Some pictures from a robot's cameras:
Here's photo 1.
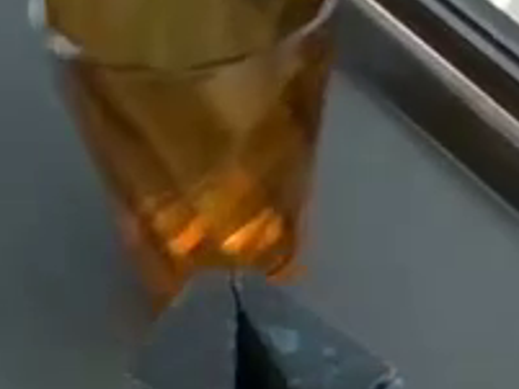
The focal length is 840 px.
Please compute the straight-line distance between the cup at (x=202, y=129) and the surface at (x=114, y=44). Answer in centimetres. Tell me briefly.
Roughly 5.2 centimetres in a straight line.

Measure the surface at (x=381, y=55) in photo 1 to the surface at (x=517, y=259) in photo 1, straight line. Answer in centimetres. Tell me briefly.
~11.5 centimetres

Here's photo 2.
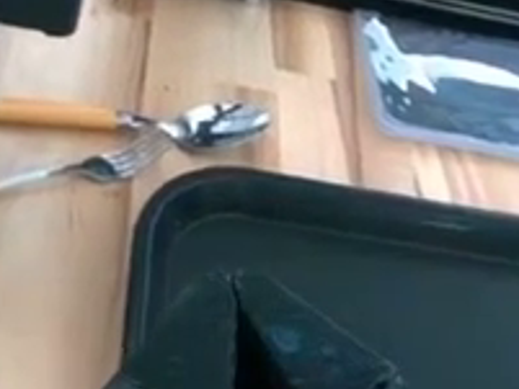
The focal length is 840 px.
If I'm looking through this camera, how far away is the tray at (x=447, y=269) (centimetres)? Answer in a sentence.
It's about 52.9 centimetres away.

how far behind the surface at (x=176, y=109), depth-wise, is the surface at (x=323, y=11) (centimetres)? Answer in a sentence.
Depth difference is 14.8 centimetres.

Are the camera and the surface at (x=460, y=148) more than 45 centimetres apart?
yes

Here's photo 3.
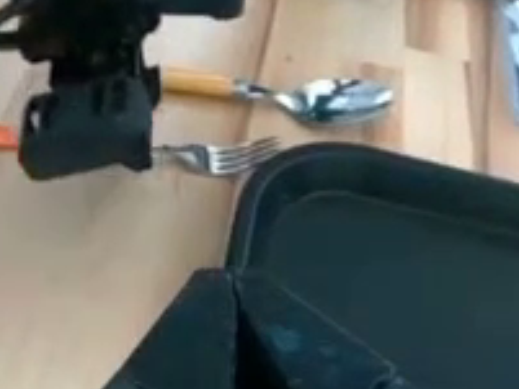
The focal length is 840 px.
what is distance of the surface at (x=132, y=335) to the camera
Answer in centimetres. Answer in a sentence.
It's about 39.8 centimetres away.

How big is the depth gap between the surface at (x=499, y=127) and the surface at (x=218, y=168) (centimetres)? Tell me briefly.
8.5 centimetres.

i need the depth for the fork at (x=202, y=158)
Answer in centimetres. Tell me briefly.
49.2 centimetres or so.

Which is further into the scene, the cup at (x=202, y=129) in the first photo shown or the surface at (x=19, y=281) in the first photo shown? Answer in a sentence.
I think the surface at (x=19, y=281) in the first photo shown.

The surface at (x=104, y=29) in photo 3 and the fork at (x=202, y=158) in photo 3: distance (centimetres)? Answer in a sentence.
My estimate is 14.6 centimetres.

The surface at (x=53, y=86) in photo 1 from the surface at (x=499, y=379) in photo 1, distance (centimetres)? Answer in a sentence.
It comes to 23.1 centimetres.

